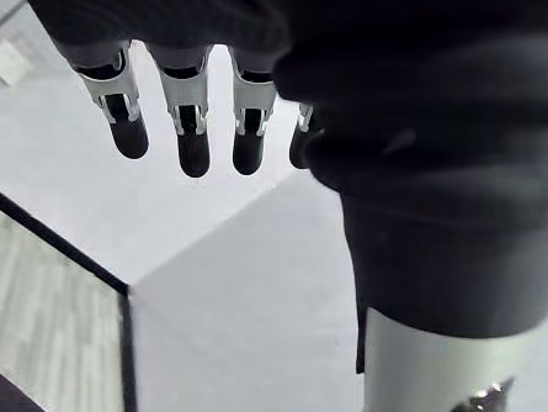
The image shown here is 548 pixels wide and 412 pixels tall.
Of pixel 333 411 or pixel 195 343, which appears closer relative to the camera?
pixel 333 411

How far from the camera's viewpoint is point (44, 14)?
0.079 metres

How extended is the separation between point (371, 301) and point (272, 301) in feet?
3.282

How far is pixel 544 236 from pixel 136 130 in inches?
6.01

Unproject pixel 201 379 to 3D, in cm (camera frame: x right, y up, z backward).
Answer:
(-20.5, -48.5, -101.8)

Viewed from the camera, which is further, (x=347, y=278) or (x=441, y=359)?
(x=347, y=278)

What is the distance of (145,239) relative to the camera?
1.357 metres

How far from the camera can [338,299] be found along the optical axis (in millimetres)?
976

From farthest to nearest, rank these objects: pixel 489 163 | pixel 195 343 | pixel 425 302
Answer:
pixel 195 343 → pixel 425 302 → pixel 489 163

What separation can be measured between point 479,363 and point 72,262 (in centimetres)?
131.8

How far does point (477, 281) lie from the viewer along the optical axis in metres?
0.070

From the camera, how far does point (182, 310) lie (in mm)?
1233

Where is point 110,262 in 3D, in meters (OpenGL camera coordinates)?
(-0.611, -0.210, -1.360)

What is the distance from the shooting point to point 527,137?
2.10 inches

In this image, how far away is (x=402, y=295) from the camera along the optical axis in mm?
82

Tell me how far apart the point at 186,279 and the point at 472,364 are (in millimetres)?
1298

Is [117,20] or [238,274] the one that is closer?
[117,20]

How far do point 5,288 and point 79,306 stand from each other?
23.2 centimetres

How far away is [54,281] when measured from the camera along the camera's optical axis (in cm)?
106.3

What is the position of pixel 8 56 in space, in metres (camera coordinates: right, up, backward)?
(-0.656, 0.366, -0.914)

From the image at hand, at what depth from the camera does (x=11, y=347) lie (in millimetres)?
818

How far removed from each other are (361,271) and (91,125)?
1153mm

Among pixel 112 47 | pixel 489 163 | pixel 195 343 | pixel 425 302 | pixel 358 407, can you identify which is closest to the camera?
pixel 489 163
